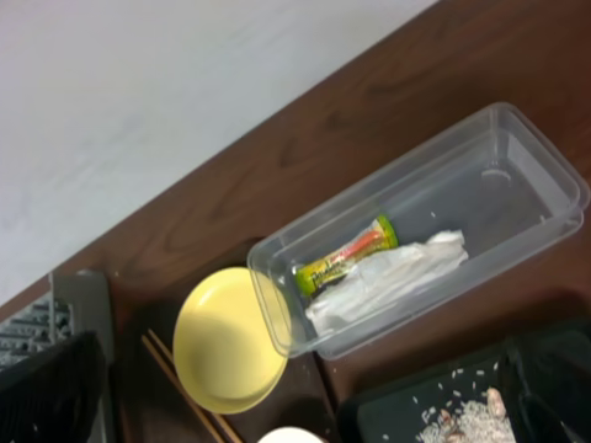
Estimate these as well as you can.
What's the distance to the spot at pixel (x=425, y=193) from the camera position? About 487 millimetres.
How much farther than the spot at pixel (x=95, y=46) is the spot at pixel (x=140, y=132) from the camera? The spot at pixel (x=140, y=132) is farther by 121 millimetres.
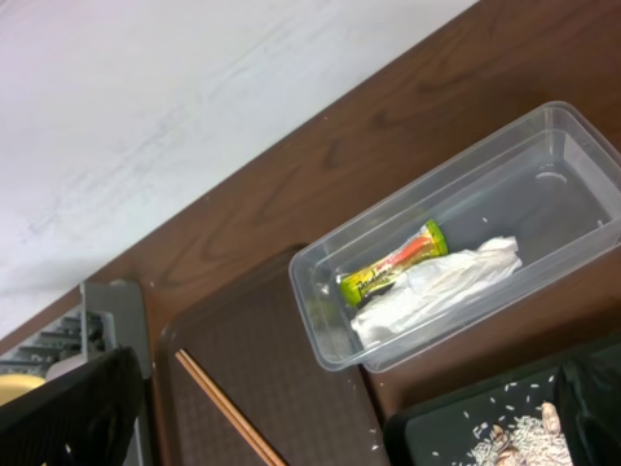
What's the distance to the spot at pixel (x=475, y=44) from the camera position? About 542 millimetres.
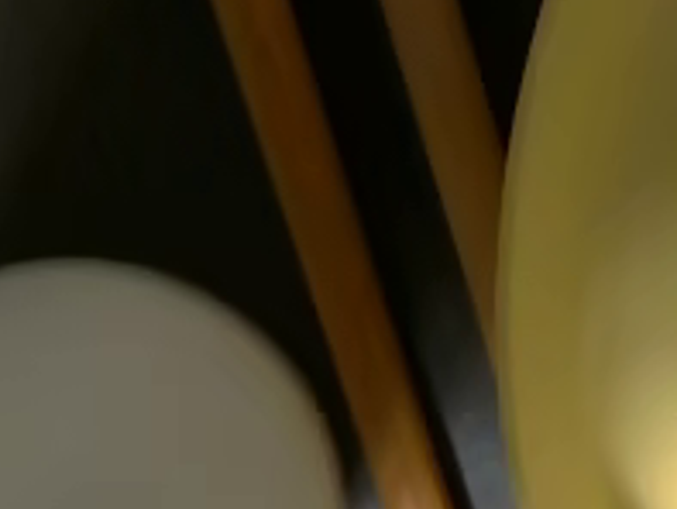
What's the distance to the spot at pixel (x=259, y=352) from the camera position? About 127 millimetres.
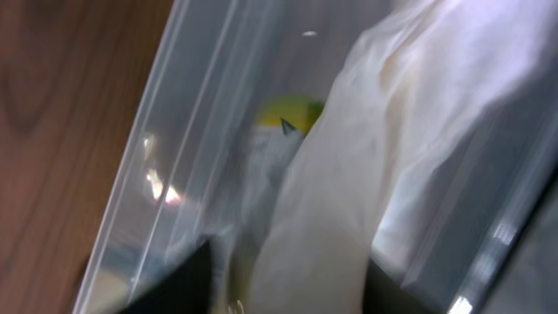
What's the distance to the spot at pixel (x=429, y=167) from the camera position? About 193 millimetres.
